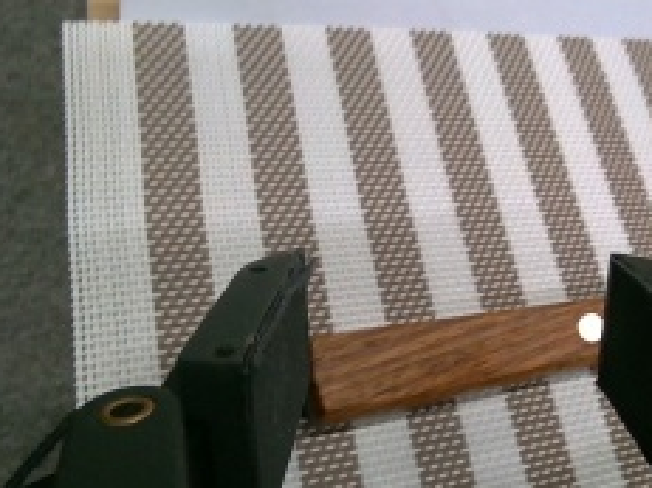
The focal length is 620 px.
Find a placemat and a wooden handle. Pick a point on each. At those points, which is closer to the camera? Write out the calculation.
Placemat: at (467, 159), depth ≈ 15.4 cm
Wooden handle: at (405, 365), depth ≈ 11.9 cm
Depths: 11.9 < 15.4
Answer: wooden handle
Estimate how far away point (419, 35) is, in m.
0.164
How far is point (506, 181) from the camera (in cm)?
15.5
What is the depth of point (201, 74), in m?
0.143
